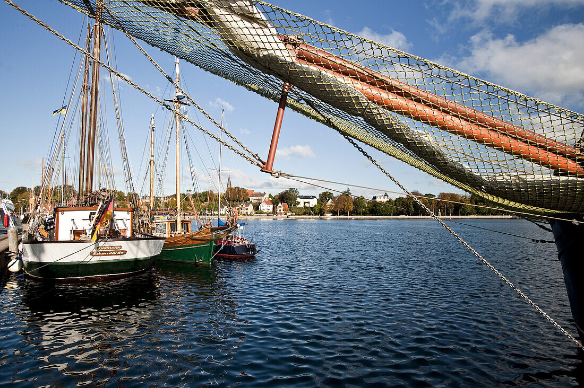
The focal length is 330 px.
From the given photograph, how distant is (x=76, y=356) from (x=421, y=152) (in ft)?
29.2

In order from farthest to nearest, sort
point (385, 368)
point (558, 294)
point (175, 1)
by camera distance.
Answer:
point (558, 294)
point (385, 368)
point (175, 1)

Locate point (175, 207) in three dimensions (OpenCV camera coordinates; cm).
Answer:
(-881, 103, 2536)

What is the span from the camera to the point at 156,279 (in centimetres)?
1759

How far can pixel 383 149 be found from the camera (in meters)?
6.15

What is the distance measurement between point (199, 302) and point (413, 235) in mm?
46657

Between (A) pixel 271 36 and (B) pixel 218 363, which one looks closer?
(A) pixel 271 36

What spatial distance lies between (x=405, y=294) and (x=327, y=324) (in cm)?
570

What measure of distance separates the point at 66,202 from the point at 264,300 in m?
16.2

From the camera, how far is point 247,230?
2840 inches

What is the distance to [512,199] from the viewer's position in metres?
5.20

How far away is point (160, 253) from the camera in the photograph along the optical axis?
1964cm

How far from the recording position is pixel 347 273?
19.6 metres

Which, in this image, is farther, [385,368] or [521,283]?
[521,283]

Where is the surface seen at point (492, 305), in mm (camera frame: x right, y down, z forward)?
(7726, 4288, 12875)

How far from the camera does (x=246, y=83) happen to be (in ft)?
20.6

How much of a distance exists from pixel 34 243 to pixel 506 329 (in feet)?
63.1

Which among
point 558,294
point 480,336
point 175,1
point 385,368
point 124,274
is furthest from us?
point 124,274

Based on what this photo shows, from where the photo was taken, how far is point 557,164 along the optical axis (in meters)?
4.37

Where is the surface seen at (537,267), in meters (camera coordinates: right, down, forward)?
(16.29, 4.89, 22.20)

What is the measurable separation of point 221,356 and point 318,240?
122 feet

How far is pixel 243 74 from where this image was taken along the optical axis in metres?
5.71
